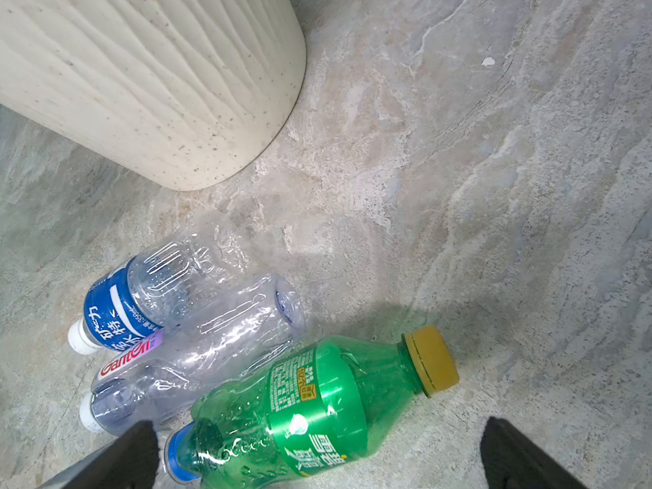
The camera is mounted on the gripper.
> Would the horizontal pixel coordinate of the centre be smaller than that of the yellow cap at pixel (428, 350)? Format: JSON
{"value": "yes"}
> If a scanner moves across this frame left to right, which of the yellow cap at pixel (428, 350) or the green bottle at pixel (309, 414) gets scanned earlier? Format: JSON
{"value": "the green bottle"}
